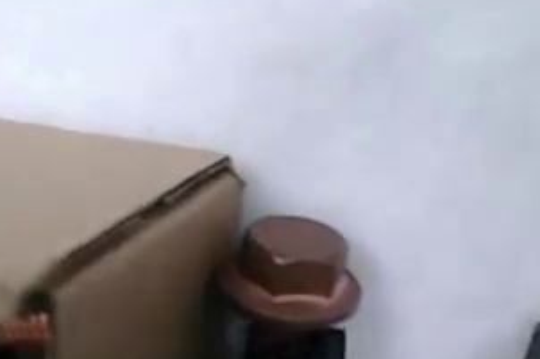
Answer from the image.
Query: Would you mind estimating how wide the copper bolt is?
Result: 0.8 in
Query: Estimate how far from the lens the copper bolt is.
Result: 4.5 in
